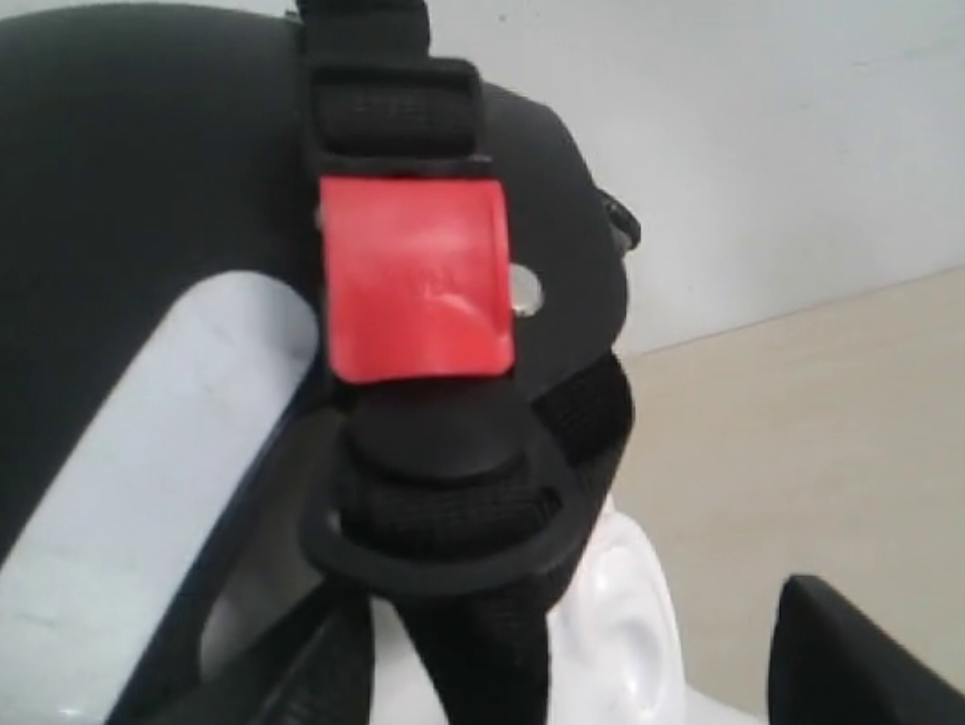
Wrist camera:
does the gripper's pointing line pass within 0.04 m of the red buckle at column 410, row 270 no
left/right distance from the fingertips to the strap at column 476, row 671 Looks like 0.5 in to the left.
